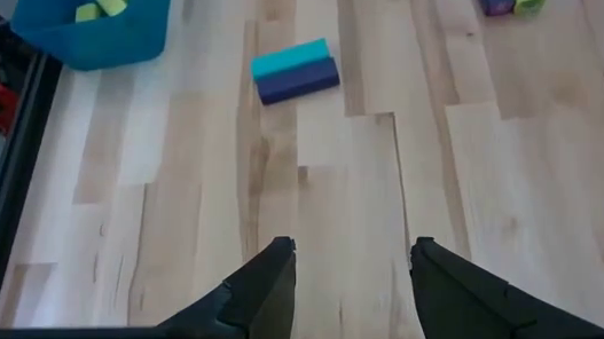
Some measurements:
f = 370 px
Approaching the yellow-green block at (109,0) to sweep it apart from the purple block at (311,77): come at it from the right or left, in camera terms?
Right.

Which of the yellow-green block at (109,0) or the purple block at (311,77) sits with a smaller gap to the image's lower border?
The purple block.

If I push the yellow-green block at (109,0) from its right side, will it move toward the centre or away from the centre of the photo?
Away from the centre.

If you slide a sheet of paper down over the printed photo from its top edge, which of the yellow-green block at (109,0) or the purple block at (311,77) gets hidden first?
The yellow-green block.

